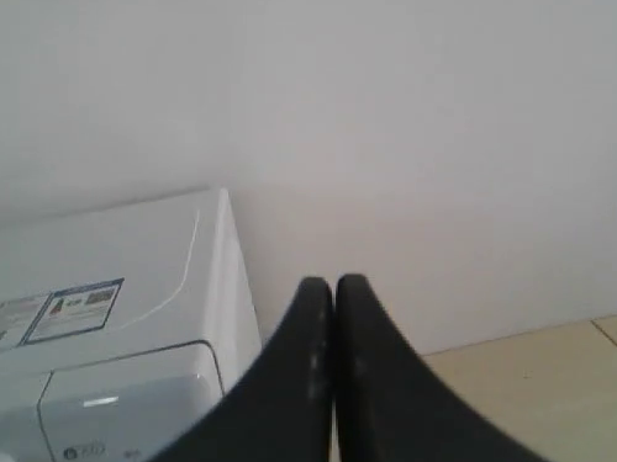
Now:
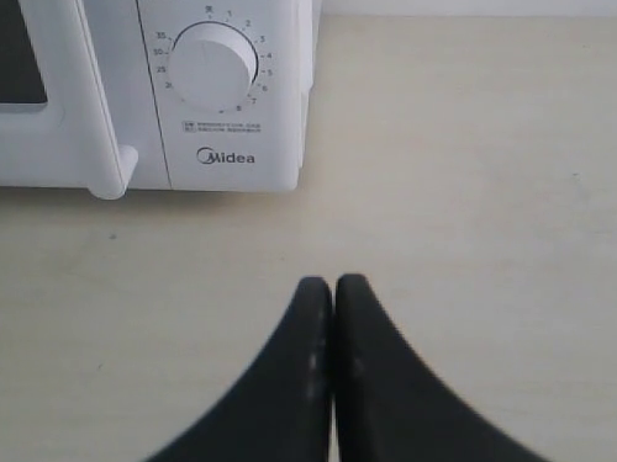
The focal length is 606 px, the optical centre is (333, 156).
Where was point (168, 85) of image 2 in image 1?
out of view
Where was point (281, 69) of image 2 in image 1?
out of view
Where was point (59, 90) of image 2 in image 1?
out of view
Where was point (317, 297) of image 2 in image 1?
on the gripper
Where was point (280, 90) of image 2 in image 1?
out of view
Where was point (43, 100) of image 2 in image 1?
out of view
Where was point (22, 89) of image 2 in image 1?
out of view
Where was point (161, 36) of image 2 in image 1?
out of view
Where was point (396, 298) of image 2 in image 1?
out of view
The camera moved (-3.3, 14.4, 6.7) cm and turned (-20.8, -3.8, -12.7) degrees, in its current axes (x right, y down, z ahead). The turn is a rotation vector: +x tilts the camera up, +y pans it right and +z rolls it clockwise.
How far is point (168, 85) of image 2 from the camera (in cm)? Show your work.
In image 1: out of view, so can't triangulate
Depth ≈ 33.8 cm
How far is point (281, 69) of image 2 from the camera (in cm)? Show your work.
In image 1: out of view, so can't triangulate
Depth ≈ 33.3 cm
